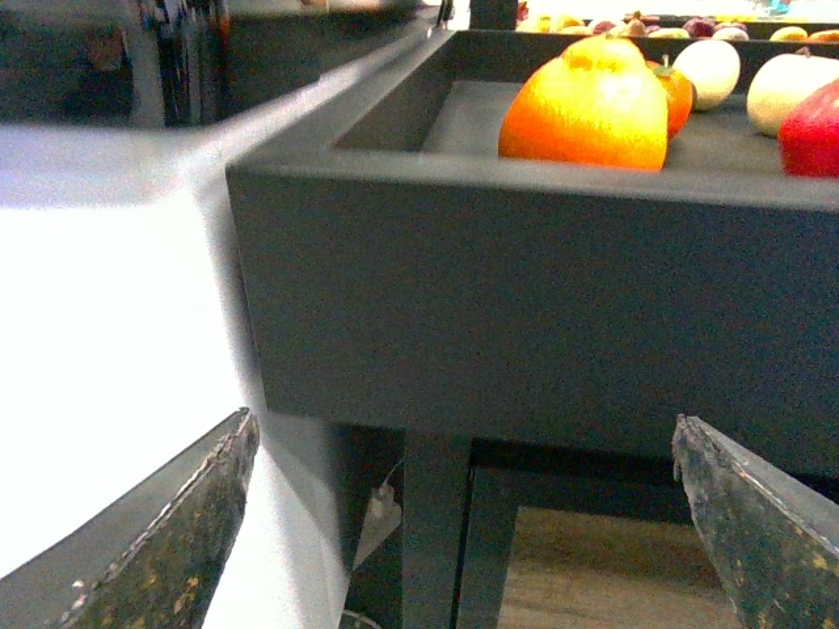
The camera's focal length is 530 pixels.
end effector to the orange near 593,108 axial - 18.7 cm
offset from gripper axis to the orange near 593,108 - Right 7.5 cm and up 3.3 cm
